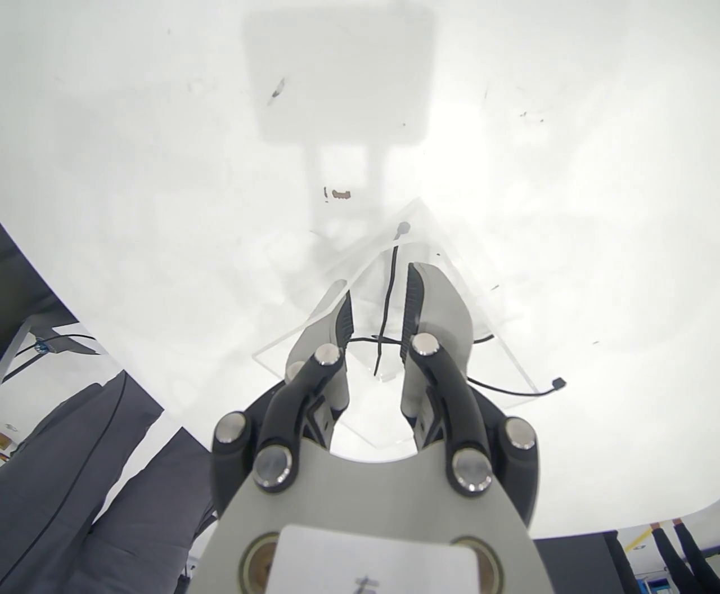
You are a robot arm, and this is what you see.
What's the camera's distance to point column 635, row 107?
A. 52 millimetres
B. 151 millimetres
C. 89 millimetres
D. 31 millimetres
C
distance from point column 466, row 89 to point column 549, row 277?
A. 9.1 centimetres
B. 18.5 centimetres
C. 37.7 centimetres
A
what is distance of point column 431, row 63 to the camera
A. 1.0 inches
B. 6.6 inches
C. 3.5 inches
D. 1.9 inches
C
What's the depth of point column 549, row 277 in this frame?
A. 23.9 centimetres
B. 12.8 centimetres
B
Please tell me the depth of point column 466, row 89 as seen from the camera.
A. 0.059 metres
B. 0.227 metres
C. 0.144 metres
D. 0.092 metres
D
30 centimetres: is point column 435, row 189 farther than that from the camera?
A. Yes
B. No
B
